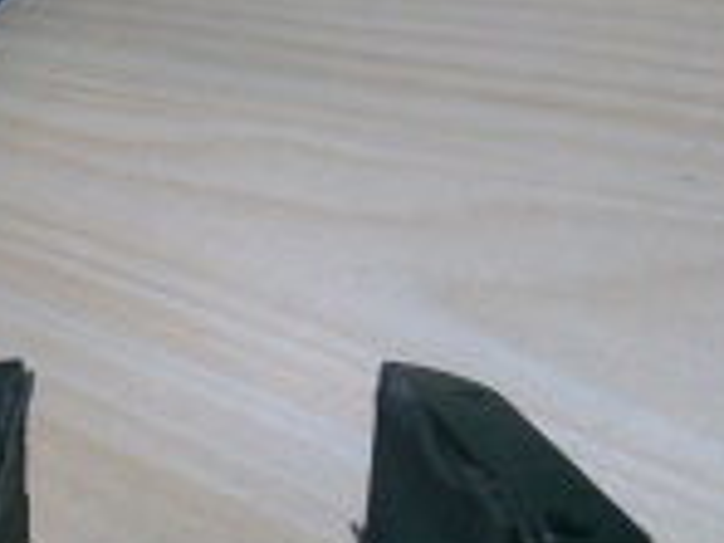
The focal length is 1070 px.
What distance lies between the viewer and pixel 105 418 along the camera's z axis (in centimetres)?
20.0

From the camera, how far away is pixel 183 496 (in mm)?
185

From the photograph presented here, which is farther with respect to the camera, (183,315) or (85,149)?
(85,149)

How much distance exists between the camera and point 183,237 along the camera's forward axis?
22.9 centimetres

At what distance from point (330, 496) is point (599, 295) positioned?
0.193 feet

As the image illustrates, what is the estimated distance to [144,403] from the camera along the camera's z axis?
0.658 ft

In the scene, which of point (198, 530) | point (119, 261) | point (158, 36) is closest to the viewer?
point (198, 530)

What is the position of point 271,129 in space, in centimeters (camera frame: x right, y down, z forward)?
(-2.1, -3.2, 24.6)

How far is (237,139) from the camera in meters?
0.247

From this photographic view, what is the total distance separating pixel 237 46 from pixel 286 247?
0.072 m

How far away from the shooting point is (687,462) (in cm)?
17.5

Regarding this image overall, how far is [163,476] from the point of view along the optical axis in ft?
0.618

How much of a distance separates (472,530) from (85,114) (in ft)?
0.676

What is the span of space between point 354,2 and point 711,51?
0.081 m

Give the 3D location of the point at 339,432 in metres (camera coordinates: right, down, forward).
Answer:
(-0.004, 0.028, 0.189)

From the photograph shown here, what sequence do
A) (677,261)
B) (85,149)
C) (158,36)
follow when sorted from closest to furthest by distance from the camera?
1. (677,261)
2. (85,149)
3. (158,36)

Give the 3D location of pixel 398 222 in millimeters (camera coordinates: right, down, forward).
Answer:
(6, -9, 220)

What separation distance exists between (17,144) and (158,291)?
73 mm

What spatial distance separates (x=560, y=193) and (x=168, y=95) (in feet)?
0.326

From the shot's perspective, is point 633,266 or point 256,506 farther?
point 633,266

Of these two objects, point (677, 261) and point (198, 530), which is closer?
point (198, 530)

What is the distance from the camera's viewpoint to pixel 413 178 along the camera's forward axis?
22.7cm

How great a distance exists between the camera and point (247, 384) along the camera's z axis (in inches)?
7.85
